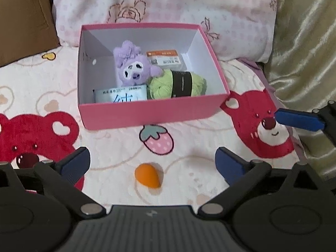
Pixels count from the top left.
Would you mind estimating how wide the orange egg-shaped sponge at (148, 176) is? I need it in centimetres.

3.8 cm

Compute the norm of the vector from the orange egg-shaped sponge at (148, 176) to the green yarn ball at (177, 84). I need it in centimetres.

They're about 18.7 cm apart.

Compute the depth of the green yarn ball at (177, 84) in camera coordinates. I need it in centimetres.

It's 41.1 cm away.

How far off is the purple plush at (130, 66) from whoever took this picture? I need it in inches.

16.6 in, roughly.

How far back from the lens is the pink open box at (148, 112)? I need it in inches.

14.9 in from the camera.

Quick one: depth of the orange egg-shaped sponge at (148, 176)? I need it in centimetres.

The depth is 34.5 cm.

